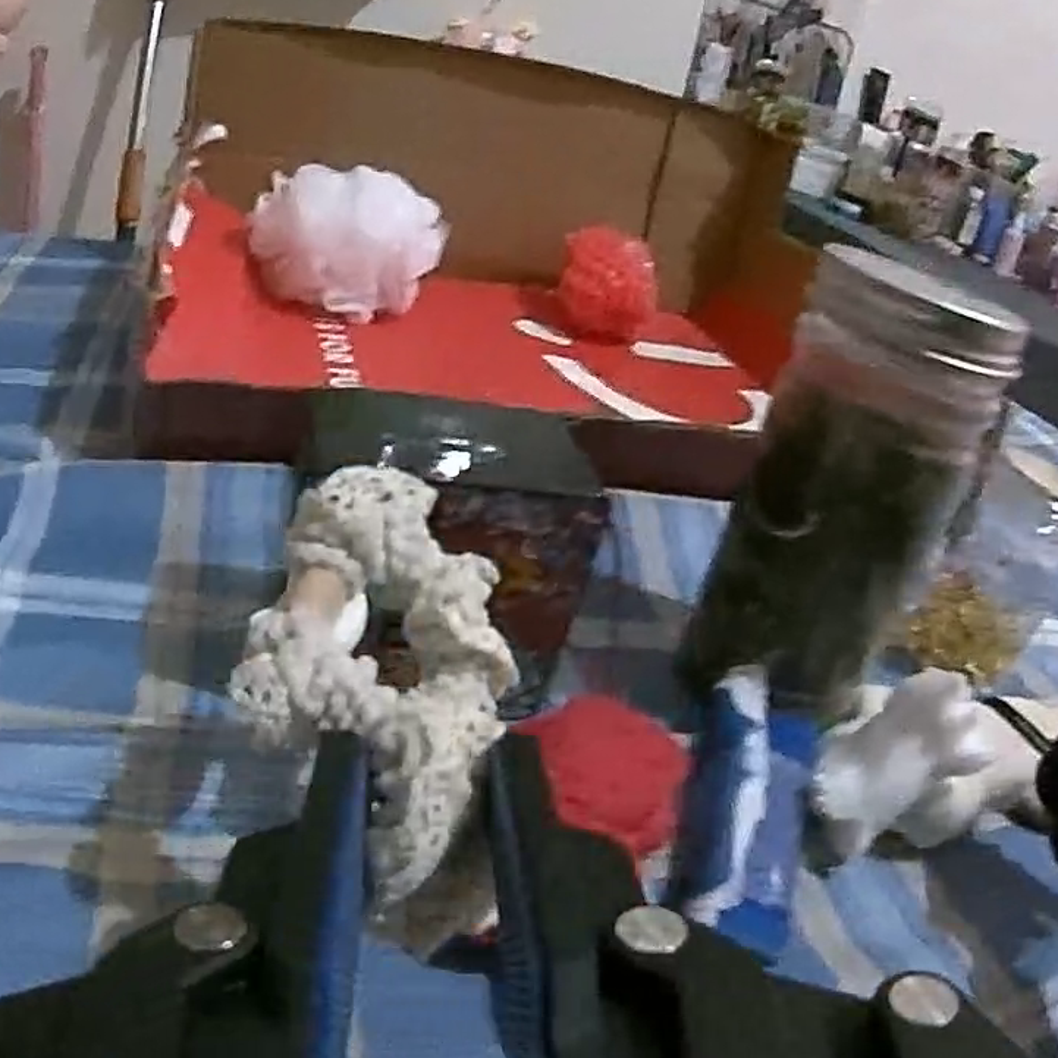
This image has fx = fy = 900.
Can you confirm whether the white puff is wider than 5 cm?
Yes.
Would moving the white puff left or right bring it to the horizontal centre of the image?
right
